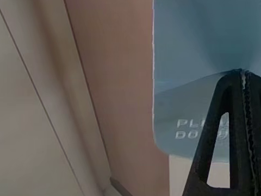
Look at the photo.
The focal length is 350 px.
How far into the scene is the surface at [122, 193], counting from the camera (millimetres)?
1045 millimetres

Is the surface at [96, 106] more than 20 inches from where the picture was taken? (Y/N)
Y

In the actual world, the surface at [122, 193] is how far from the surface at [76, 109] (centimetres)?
39.6 centimetres

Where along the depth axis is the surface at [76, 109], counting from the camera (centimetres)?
75.0 centimetres

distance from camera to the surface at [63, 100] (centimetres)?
69.5 centimetres

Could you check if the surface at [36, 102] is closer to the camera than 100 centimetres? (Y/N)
Y

